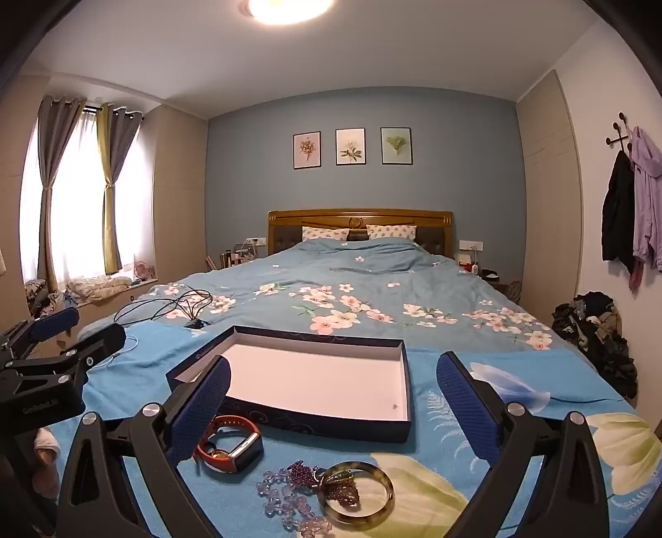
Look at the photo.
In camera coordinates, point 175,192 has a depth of 2.24 m.
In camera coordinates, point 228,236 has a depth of 2.77 m.
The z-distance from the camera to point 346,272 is 1.40 m.
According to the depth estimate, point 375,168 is 2.23 m from the camera.
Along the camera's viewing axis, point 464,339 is 0.61 m out.
